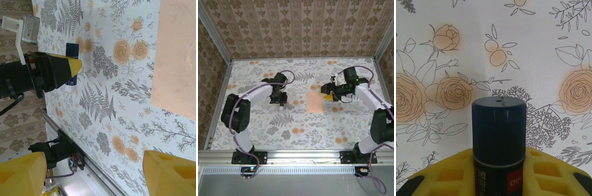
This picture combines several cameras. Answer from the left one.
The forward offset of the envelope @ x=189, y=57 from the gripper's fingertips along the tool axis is 0.119 m.
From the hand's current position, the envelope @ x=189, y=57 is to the right.
